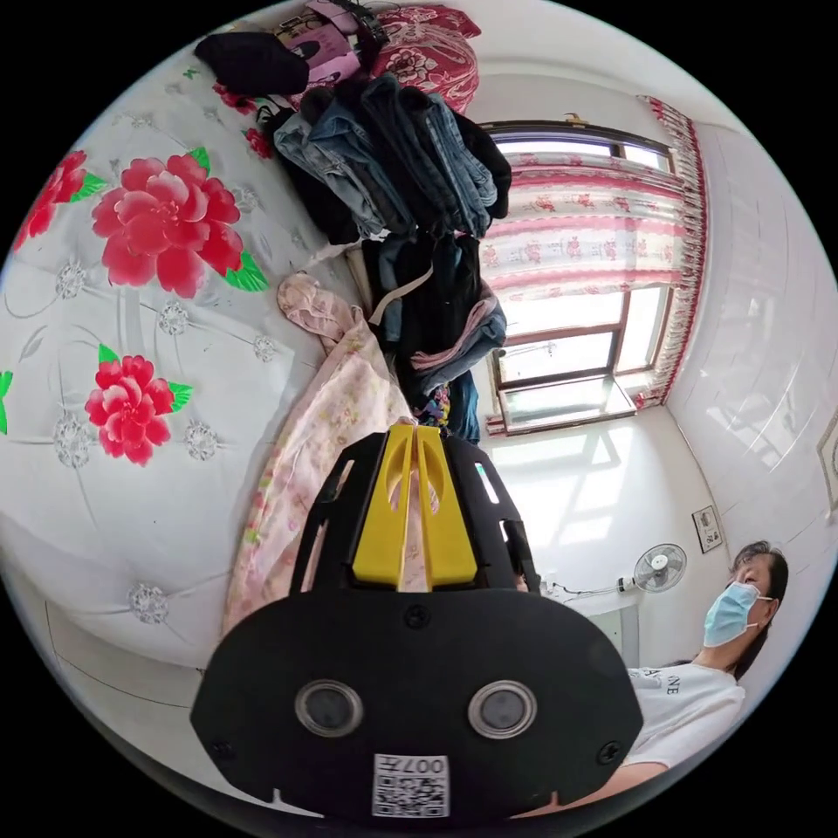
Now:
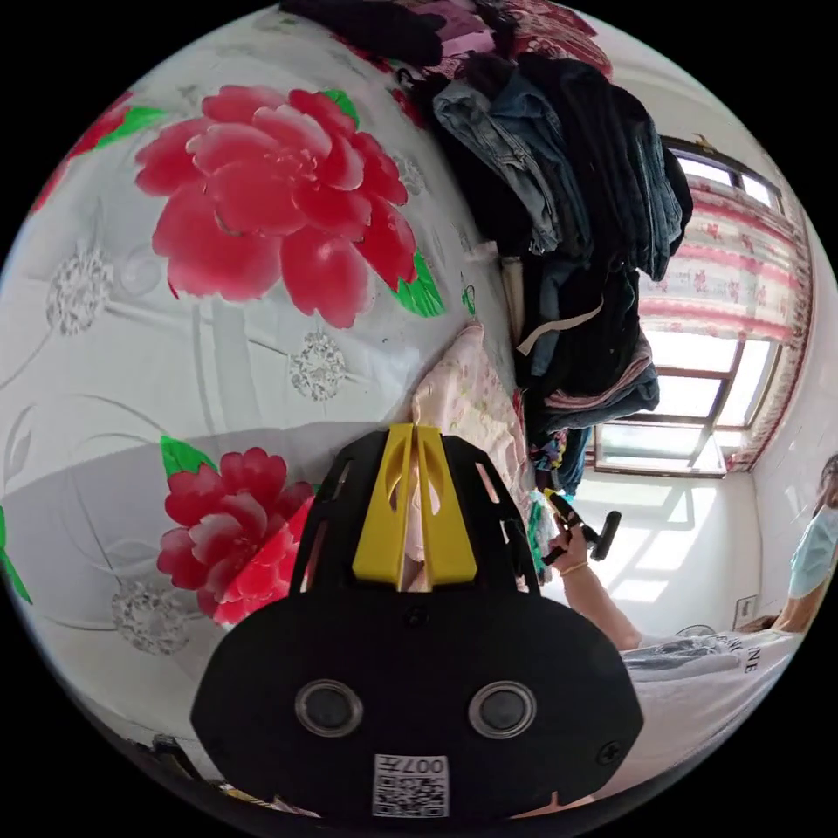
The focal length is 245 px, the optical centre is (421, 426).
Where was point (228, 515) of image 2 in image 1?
[122, 387]
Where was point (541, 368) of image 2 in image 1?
[395, 334]
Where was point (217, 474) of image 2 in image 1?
[120, 365]
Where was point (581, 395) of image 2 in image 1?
[439, 351]
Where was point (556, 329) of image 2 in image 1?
[397, 297]
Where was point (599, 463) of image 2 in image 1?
[509, 428]
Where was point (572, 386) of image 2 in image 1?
[429, 345]
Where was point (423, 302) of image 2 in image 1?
[248, 282]
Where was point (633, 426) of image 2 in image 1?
[535, 389]
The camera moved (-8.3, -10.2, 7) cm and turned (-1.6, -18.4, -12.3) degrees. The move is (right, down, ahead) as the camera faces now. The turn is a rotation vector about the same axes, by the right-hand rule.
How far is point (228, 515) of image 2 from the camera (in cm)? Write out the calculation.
Match in image 1: (122, 387)
Lens distortion: too large to triangulate
Depth ~ 7.2 cm
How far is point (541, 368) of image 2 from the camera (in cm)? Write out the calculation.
Match in image 1: (395, 334)
Lens distortion: too large to triangulate
Depth ~ 45.0 cm
